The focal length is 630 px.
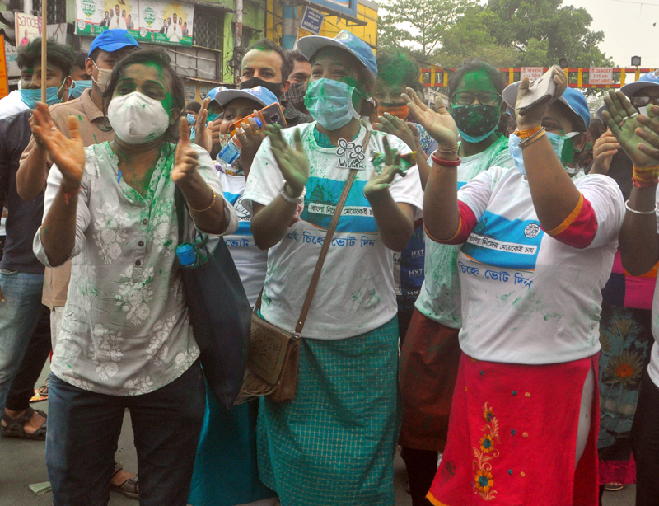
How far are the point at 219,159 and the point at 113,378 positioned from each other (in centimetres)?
125

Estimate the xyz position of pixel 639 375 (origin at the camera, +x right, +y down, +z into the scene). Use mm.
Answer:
(1525, 601, 3086)

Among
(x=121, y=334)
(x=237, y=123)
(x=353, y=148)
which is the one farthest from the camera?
(x=237, y=123)

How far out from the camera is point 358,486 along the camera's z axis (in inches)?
93.8

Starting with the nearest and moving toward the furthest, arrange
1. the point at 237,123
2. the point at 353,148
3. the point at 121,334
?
the point at 121,334
the point at 353,148
the point at 237,123

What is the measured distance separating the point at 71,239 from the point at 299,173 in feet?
2.43

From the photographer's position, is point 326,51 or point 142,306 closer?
point 142,306

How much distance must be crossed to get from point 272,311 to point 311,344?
22 centimetres

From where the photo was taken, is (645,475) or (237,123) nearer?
(645,475)

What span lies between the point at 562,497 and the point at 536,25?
135ft

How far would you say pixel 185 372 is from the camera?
83.7 inches

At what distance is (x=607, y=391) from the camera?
314cm

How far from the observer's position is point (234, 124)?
3.03 meters

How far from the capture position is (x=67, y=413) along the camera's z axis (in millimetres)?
2020

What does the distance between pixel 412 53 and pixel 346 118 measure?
516mm

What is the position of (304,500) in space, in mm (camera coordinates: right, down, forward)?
(-96, 942, 2389)

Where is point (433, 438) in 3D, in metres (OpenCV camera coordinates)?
(0.46, 0.81, 2.76)

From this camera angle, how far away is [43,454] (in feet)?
11.6

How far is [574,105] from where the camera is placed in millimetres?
2094

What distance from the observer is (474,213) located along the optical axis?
7.15 feet

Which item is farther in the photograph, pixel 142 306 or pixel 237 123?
pixel 237 123

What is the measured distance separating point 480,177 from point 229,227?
3.04ft

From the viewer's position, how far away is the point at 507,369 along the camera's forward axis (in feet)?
6.74
